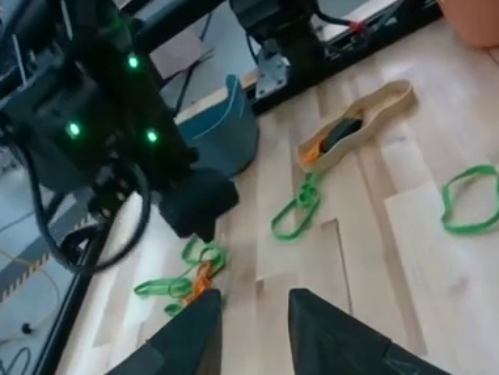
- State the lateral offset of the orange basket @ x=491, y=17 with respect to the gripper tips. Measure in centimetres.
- Laterally, the orange basket @ x=491, y=17 lies away from the gripper tips by 25.1 cm to the right.
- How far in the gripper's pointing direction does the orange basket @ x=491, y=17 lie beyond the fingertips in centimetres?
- The approach depth from the fingertips to the orange basket @ x=491, y=17 is about 35.1 cm.
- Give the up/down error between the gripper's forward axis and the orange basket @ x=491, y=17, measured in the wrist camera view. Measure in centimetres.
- The TCP, moving up or down in the tool frame to center on the orange basket @ x=491, y=17, needs to go 11.1 cm up.
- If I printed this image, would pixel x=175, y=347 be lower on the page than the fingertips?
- Yes.
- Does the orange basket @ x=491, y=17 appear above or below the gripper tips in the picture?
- The orange basket @ x=491, y=17 appears above the gripper tips in the picture.
